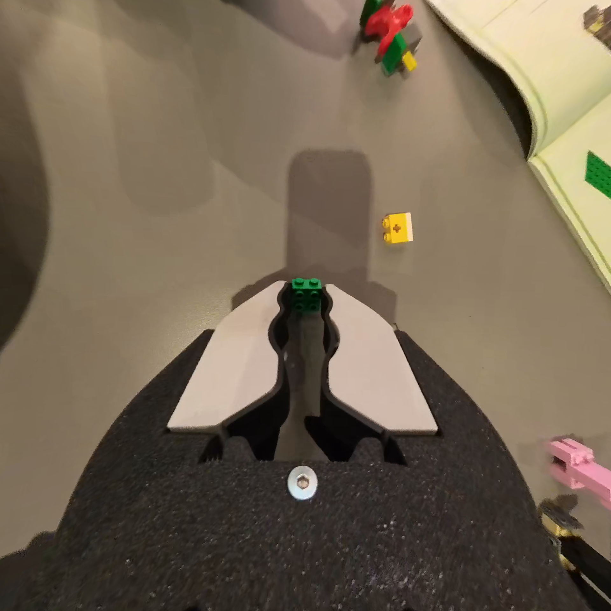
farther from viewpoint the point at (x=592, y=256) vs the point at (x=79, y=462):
point at (x=592, y=256)
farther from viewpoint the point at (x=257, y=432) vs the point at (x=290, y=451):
point at (x=290, y=451)
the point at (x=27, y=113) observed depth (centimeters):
13
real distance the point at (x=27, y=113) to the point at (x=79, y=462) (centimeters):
19
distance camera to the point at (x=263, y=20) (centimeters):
14
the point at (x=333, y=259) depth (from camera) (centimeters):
15
